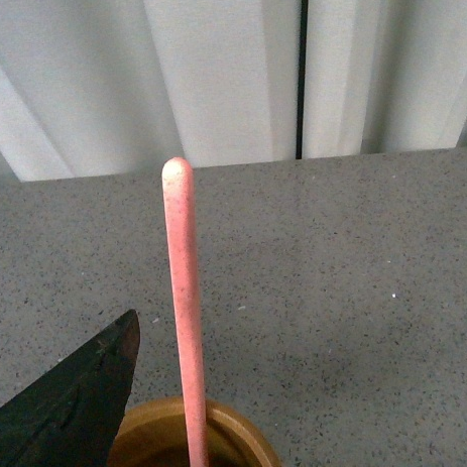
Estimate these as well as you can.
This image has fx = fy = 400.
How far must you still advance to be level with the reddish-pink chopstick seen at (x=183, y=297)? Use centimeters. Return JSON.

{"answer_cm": 1.1}

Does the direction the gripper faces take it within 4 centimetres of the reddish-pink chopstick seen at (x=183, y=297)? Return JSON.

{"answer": true}

